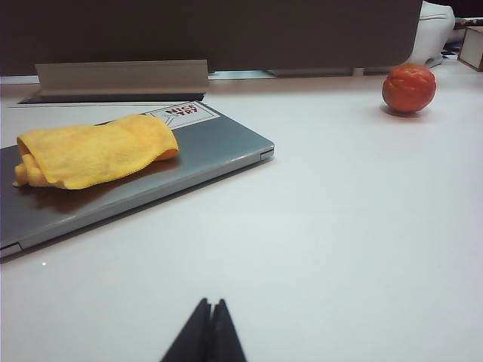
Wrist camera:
### To center the gripper on the laptop at (204, 147), go left or right?
left

### What about the rag at (94, 151), within 20 centimetres of the jaw tips? True or false?
false

### Distance from the jaw tips to the laptop at (204, 147) along the approach axis?
33.6 centimetres

